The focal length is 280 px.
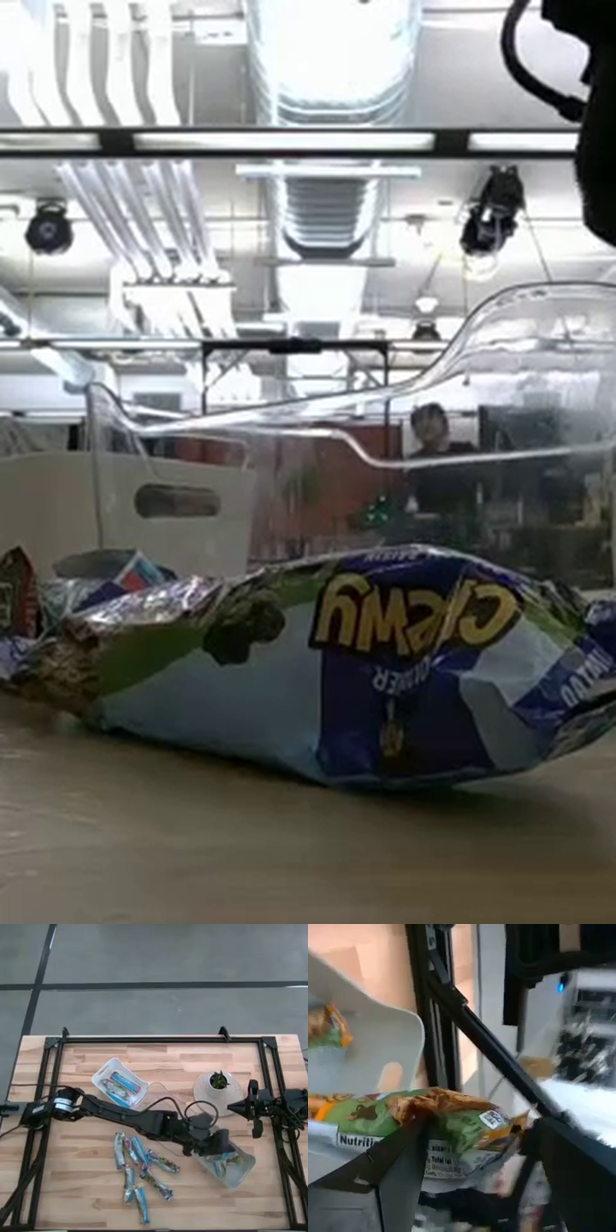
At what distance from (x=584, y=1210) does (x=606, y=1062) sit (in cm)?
458.1

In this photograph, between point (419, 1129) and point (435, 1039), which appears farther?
point (435, 1039)

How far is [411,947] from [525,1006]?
1.191 feet

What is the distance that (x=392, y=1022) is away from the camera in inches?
9.37

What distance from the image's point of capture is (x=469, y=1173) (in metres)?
0.104

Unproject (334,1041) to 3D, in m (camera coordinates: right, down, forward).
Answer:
(-0.103, -0.029, 0.221)

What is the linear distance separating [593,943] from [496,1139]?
102 millimetres

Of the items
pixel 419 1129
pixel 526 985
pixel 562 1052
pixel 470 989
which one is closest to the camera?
pixel 419 1129

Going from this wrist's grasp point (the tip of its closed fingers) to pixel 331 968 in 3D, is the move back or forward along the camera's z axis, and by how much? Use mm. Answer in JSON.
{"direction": "forward", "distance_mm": 67}

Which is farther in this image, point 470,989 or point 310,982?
point 470,989

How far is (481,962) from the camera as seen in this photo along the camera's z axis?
56.4cm

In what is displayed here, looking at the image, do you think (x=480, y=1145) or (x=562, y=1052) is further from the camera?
(x=562, y=1052)

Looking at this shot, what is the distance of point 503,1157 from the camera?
0.103 meters

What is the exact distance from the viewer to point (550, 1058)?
4.580 m

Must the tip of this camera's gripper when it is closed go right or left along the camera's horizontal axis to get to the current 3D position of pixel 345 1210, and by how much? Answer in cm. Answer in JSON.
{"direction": "left", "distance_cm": 2.8}

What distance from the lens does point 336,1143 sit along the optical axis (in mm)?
116

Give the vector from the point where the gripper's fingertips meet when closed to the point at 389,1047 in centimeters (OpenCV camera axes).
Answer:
(-7.3, -4.7, 13.8)

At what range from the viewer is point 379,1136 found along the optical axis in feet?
0.364

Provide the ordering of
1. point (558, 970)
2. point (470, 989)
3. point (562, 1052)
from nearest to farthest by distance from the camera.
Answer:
1. point (558, 970)
2. point (470, 989)
3. point (562, 1052)

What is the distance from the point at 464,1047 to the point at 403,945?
0.737ft

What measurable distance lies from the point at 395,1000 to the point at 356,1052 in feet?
0.311

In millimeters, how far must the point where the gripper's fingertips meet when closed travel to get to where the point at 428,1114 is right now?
23

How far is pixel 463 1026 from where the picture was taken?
0.345 m

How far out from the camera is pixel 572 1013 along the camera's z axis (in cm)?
462.1

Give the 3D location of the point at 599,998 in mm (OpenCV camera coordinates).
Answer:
(2148, -1236, 4345)

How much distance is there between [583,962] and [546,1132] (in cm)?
8.8

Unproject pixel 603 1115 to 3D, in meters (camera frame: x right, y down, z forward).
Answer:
(1.958, 0.516, 3.832)
